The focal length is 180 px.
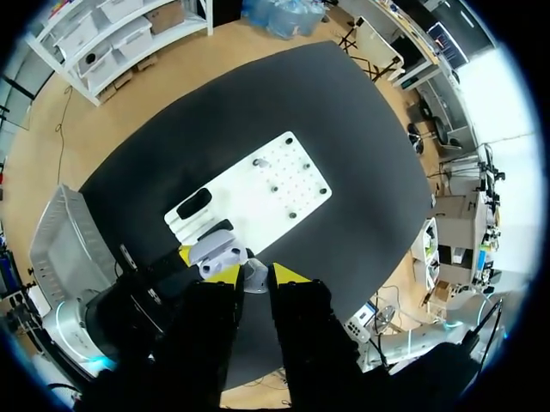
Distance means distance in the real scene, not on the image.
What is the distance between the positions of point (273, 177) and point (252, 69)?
26.1 cm

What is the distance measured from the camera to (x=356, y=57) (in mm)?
1336

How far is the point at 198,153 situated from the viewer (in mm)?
318

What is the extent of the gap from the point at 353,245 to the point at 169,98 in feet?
4.437

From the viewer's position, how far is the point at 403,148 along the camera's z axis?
1.365 ft

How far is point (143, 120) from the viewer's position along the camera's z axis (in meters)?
0.973

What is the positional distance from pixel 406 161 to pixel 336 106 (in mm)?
279

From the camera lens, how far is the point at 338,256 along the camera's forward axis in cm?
36.2

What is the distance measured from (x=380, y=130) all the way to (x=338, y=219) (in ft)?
0.932

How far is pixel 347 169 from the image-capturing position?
370 millimetres

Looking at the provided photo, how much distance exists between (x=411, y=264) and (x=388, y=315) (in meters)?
0.608

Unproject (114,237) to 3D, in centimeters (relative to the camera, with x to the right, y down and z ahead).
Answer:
(-30.9, 7.7, 27.7)

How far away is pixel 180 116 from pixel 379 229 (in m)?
0.522

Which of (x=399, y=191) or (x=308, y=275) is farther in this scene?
(x=399, y=191)

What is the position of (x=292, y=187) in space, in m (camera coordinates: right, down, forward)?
(0.054, -0.024, 0.340)

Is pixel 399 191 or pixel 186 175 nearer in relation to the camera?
pixel 186 175

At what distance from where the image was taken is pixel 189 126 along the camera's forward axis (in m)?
0.315

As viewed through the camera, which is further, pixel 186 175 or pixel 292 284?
pixel 186 175

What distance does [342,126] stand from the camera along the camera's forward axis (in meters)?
0.373

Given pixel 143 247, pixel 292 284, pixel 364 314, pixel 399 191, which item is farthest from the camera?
pixel 364 314

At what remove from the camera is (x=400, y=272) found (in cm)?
138.3

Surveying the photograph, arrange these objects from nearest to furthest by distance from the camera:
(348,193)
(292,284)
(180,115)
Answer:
(292,284) → (180,115) → (348,193)

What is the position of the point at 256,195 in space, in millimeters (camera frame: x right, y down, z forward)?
(-13, -9, 327)
